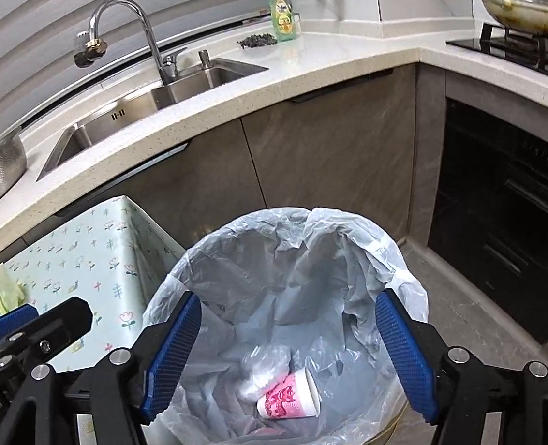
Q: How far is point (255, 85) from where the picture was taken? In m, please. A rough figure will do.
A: 0.53
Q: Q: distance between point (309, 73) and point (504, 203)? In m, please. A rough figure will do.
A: 0.60
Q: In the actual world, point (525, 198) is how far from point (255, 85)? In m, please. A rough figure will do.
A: 0.69
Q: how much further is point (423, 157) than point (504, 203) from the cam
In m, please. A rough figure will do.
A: 0.21
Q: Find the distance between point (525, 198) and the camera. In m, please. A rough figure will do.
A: 0.55
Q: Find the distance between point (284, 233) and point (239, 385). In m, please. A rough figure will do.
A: 0.24
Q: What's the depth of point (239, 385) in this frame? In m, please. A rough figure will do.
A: 0.39
